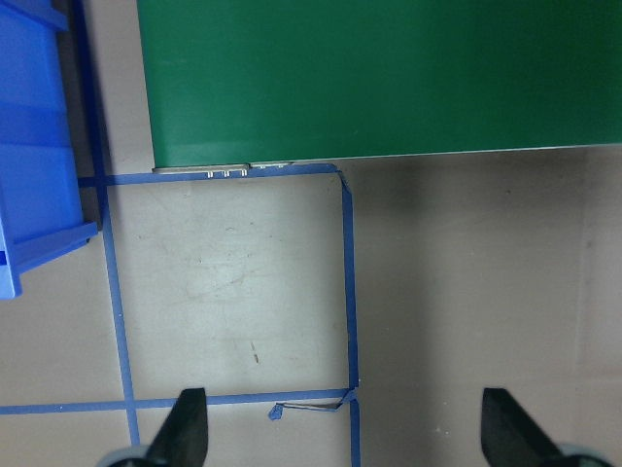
(1) From the camera's viewpoint, is the surface at (x=462, y=132) closer in than the surface at (x=85, y=316)? (yes/no)
Solution: Yes.
(2) Let me know the depth of the surface at (x=167, y=112). (in cm) Roughly is fine. Tell me briefly.
Solution: Its depth is about 36 centimetres.
(3) Is it the surface at (x=9, y=49) or the surface at (x=115, y=157) that's closer to the camera? Tell me briefly.
Solution: Should be the surface at (x=9, y=49).
(4) Say the depth of the surface at (x=458, y=452). (in cm) Roughly is fine. Tell me briefly.
Solution: It's about 50 centimetres away.
(5) Give me the direct distance from the surface at (x=167, y=112) to the surface at (x=462, y=132). (in cm) Roughly is fine. Tell me briefly.
Solution: Approximately 24 centimetres.
(6) Measure how far the surface at (x=85, y=316) and the surface at (x=9, y=49) are from each other. (in cm) Roughly is fine. Tell me briefly.
Solution: About 26 centimetres, straight-line.
(7) The surface at (x=115, y=157) to the surface at (x=458, y=452), how far in cm? Roughly is fine. Tell me briefly.
Solution: About 48 centimetres apart.
(8) For this image, determine the depth of the surface at (x=165, y=399). (in cm) Roughly is fine. Tell me briefly.
Solution: 48 centimetres or so.
